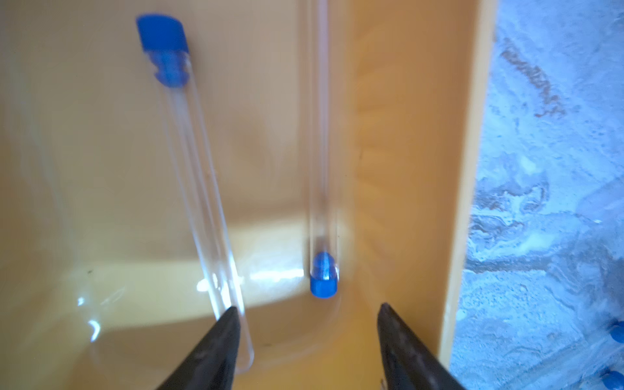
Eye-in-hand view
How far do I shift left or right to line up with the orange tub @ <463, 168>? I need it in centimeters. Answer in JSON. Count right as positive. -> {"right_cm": 4.3}
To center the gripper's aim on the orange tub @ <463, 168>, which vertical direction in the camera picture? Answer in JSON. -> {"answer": "up"}
